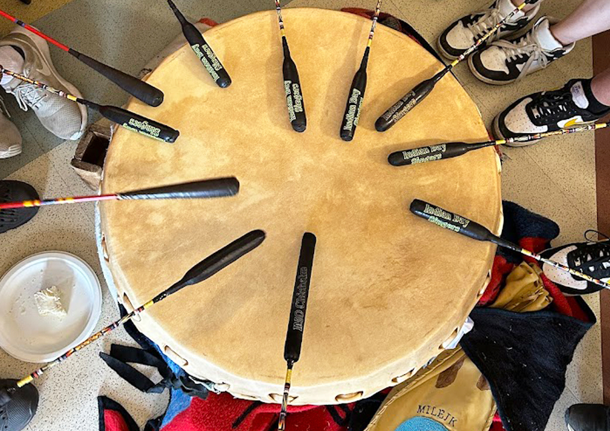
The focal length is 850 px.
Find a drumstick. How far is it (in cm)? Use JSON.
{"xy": [185, 281], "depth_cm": 143.5}
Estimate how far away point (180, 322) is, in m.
1.466
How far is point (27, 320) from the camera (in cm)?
204.8
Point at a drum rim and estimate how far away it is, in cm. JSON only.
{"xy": [266, 386], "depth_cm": 144.9}
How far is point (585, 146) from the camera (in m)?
2.353
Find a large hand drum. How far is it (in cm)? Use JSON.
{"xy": [296, 195], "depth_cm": 154.5}
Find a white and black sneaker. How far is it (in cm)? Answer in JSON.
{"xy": [518, 54], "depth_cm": 227.4}
